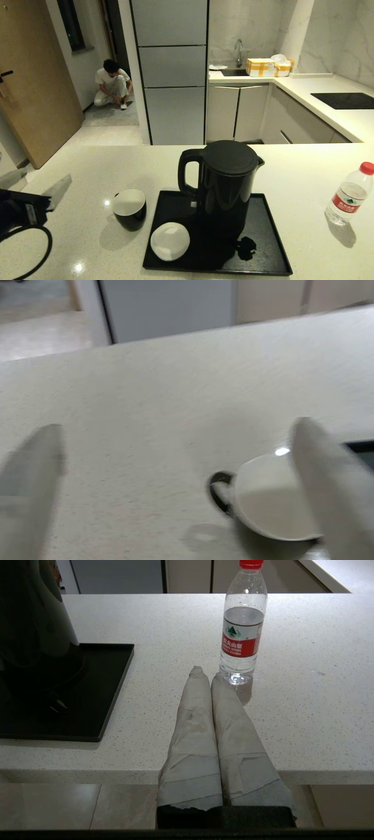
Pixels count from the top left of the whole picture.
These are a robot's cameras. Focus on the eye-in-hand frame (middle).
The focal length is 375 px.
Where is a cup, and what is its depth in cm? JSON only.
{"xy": [269, 503], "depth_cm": 34.8}
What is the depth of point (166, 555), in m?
0.411
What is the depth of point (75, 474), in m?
0.503
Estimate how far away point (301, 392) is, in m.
0.536
